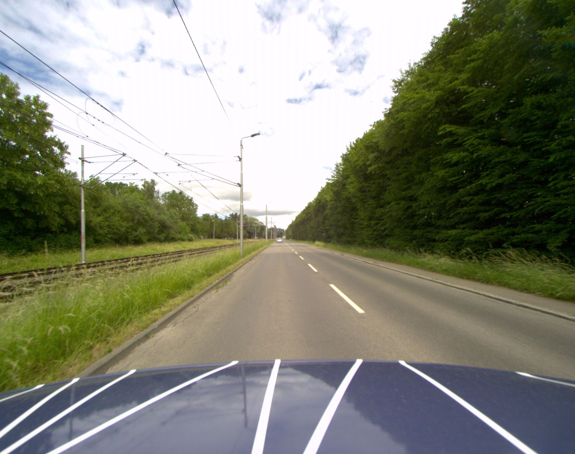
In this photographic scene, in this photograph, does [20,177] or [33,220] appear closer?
[20,177]

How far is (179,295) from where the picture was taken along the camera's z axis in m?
6.35

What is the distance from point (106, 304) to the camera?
12.6 ft

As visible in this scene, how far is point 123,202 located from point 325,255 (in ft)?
94.4

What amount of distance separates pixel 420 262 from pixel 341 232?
24088 millimetres

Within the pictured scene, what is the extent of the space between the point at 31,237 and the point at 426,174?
98.6 feet

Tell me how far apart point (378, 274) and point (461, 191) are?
6.02m

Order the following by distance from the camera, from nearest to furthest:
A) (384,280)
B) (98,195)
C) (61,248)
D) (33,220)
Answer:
(384,280), (33,220), (61,248), (98,195)

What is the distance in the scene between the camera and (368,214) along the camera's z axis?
907 inches

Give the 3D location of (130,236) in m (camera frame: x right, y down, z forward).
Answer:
(-21.89, 1.43, 32.91)

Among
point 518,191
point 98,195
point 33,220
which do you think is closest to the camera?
point 518,191

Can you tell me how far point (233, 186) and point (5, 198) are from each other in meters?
15.6

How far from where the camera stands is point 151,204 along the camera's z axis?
45552 mm

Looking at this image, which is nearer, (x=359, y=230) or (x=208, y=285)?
(x=208, y=285)

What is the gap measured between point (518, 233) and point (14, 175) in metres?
28.6

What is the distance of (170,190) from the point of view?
6694cm

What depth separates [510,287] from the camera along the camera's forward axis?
7.46m

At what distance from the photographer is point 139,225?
4003 cm

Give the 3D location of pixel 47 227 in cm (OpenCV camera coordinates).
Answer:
(-2238, 3, 2166)

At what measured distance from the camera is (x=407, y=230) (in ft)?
62.7

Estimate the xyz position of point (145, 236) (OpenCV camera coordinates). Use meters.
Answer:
(-22.70, 1.60, 37.74)

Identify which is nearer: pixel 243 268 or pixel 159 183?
pixel 243 268

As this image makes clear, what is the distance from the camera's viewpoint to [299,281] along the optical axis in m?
9.21
